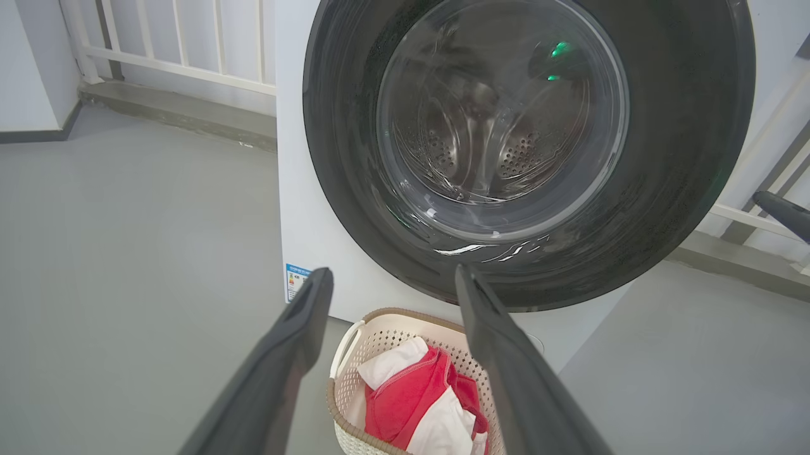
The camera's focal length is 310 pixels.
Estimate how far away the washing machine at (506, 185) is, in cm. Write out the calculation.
True size ≈ 58.4 cm
Endpoints: (280, 185), (722, 185)
Size in the image = 722 - 280 = 442 px
Depth = focal length × true size / size in the image = 310 × 58.4 / 442 = 41.0 cm
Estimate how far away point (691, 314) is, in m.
0.938
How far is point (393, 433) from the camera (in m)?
0.472
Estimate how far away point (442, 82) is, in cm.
40.7
